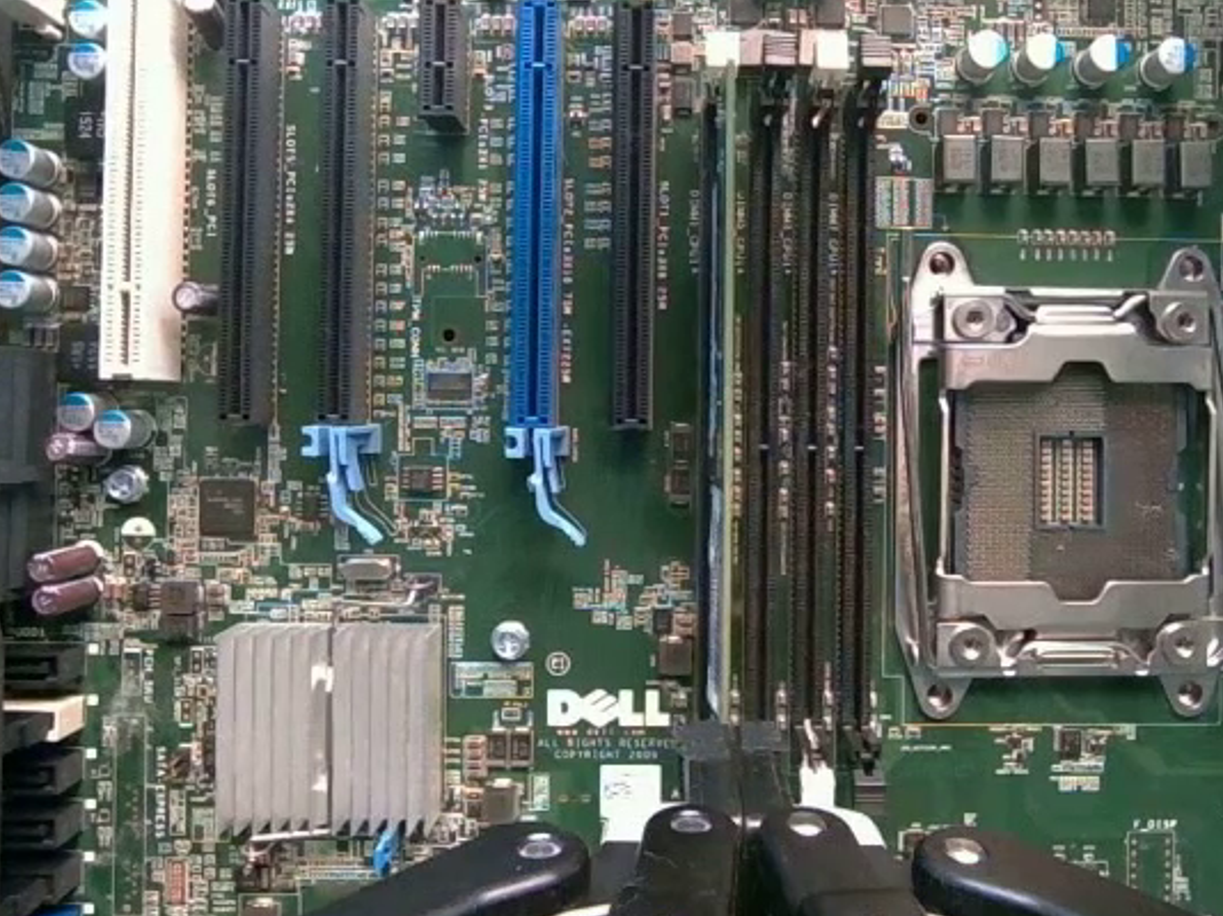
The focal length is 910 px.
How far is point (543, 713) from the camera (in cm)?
19.6
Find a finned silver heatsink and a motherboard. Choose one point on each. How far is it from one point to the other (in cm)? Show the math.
Finned silver heatsink: at (330, 713), depth ≈ 19.0 cm
Motherboard: at (614, 310), depth ≈ 19.4 cm
Gap across the image ≈ 10.5 cm
Depth gap = 19.4 - 19.0 = 0.4 cm
Distance = √(gap across the image² + depth gap²) = √(10.5² + 0.4²) = 10.5 cm
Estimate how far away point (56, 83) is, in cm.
19.5
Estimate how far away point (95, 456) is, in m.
0.189
